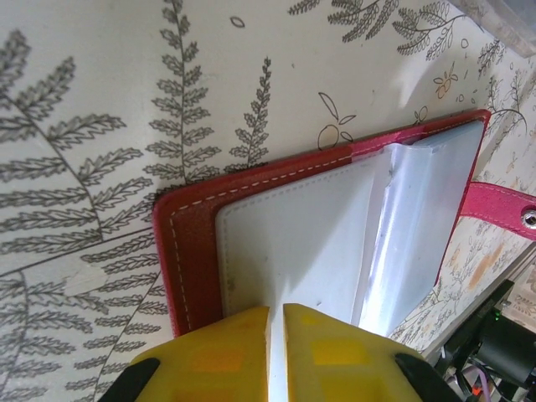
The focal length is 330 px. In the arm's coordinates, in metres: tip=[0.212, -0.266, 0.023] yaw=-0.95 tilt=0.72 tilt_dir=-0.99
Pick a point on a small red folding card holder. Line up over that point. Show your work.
Small red folding card holder: pixel (185, 213)
Where the gripper would land: (256, 303)
Gap right in the image ≈ -0.020 m
Gap up in the image ≈ 0.041 m
Image right, in the arm's axes = (cos(yaw), sin(yaw)) = (cos(-0.95), sin(-0.95)) = (0.582, -0.813)
Image up, in the arm's axes = (-sin(yaw), cos(yaw)) = (0.813, 0.582)
Move = gap right * image right + gap up * image up = -0.020 * (0.582, -0.813) + 0.041 * (0.813, 0.582) = (0.022, 0.040) m
New position = tip + move = (0.212, -0.266) + (0.022, 0.040) = (0.234, -0.226) m
Distance to move = sqrt(0.022^2 + 0.040^2) = 0.046 m
Already lined up (within 0.02 m)? 0.046 >= 0.02, so no
